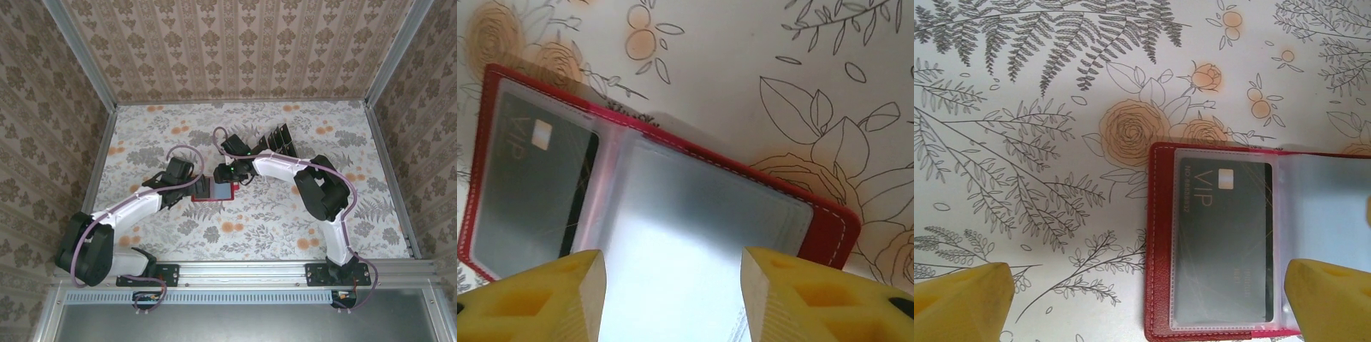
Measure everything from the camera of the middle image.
Determine whether the gripper is lined up with the card holder near x=829, y=231 to a tolerance of 0.8 in.

No.

What is the depth value of the card holder near x=829, y=231? Use inches. A rough figure will do. Reply in plain English.

From the lens, the card holder near x=829, y=231 is about 4 in away.

